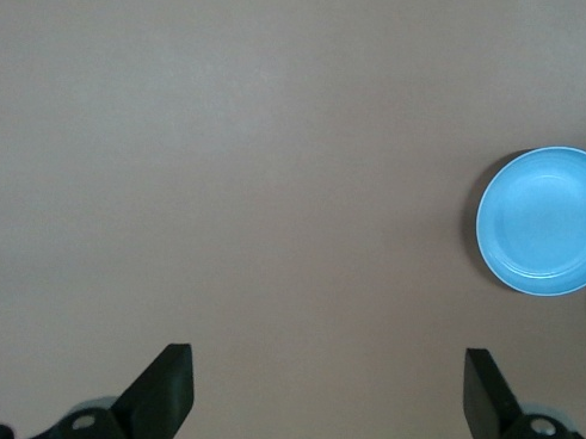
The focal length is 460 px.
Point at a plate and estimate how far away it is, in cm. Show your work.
Pixel: (551, 215)
Edge pixels: (551, 147), (551, 295)
Size in the image = 295 - 147 = 148 px
Physical size ≈ 19.7 cm
Distance = focal length × physical size / size in the image = 460 × 19.7 / 148 = 61.2 cm
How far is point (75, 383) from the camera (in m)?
0.65
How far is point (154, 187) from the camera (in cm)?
60.7
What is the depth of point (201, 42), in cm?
58.0
